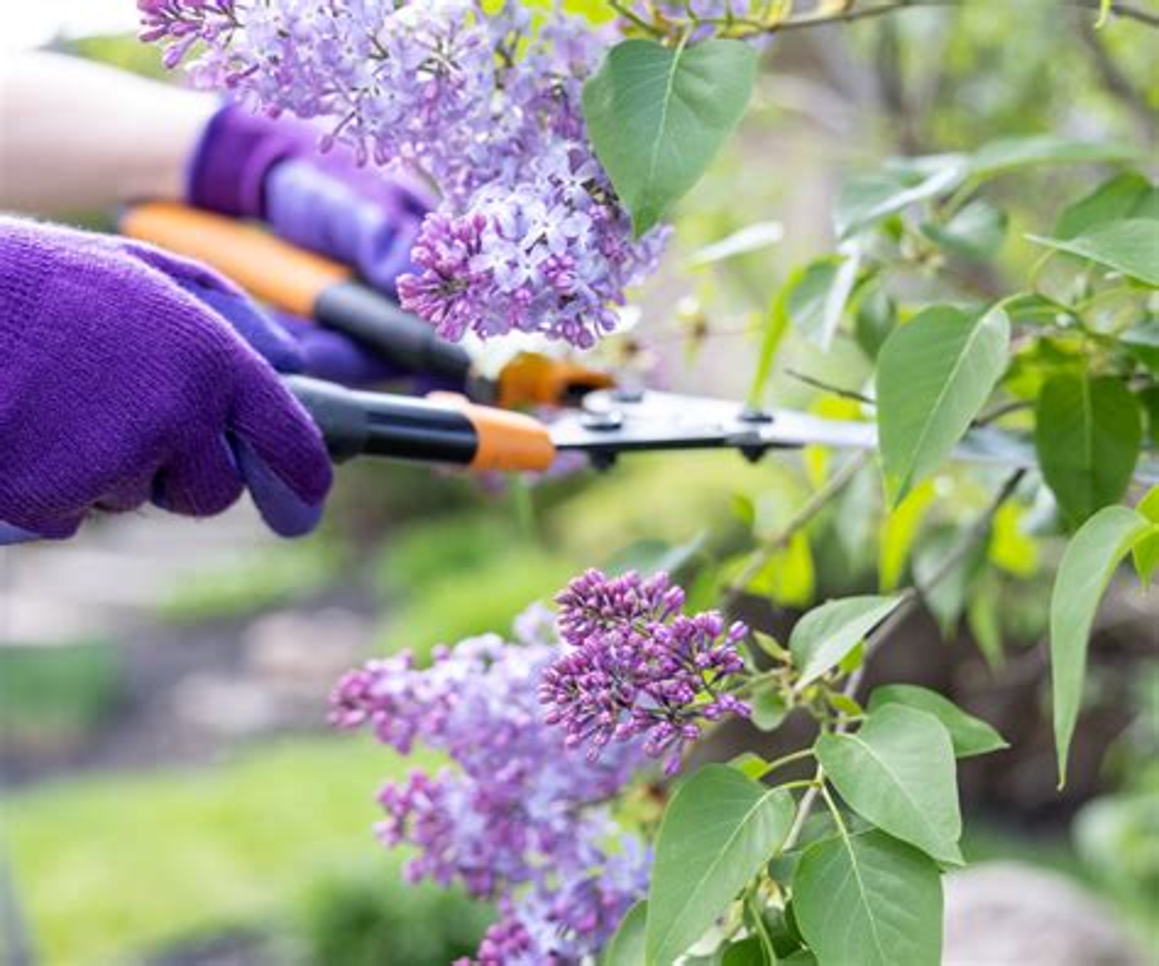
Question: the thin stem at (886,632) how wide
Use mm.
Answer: 5 mm

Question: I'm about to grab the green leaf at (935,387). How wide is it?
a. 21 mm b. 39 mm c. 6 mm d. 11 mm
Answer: b.

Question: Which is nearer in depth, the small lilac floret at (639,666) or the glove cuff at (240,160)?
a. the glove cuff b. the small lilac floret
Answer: b.

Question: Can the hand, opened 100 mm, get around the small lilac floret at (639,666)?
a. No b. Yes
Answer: b.

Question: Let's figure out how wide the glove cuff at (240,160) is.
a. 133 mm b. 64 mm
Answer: b.

